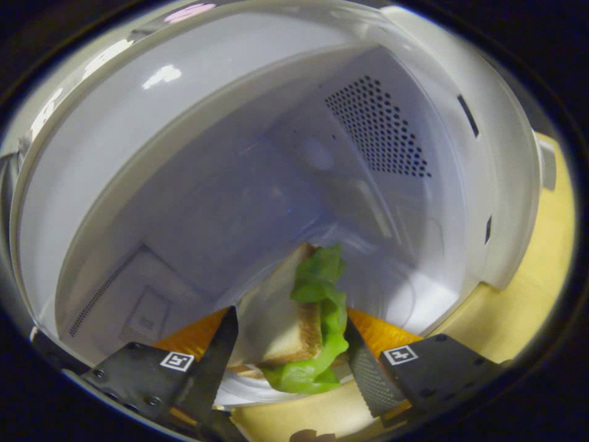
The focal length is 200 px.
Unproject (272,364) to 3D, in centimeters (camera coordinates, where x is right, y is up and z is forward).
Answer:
(-1.0, -8.1, 7.3)

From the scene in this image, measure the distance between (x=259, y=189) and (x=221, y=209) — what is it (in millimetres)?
62

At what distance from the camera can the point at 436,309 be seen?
4.47 inches

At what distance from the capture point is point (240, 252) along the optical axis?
268mm

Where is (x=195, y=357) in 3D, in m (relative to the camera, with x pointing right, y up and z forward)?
(-0.040, -0.065, 0.055)

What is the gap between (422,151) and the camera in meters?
0.07

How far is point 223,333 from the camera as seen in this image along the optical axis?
8.9 centimetres

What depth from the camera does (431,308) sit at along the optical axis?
0.382 feet

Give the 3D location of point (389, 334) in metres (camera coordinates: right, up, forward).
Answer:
(0.051, -0.065, 0.077)

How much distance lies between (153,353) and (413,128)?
0.495ft

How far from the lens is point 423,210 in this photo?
94 mm

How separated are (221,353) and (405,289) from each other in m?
0.15

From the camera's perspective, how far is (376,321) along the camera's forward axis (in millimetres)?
94

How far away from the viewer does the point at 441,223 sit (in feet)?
0.28

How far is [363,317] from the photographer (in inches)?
4.02
